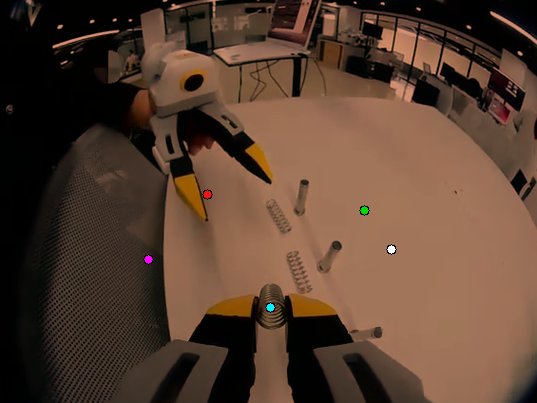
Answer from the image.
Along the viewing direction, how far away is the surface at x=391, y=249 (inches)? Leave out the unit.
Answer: 9.6
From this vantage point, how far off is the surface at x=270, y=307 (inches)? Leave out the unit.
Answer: 4.3
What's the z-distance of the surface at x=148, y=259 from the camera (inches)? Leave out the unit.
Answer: 9.5
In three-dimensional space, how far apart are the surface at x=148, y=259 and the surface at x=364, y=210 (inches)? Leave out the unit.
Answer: 13.1
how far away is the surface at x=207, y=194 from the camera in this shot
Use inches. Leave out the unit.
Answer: 12.4
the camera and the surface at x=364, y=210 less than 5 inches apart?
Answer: Nope.
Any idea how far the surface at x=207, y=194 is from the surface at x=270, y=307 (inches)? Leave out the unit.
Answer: 9.5
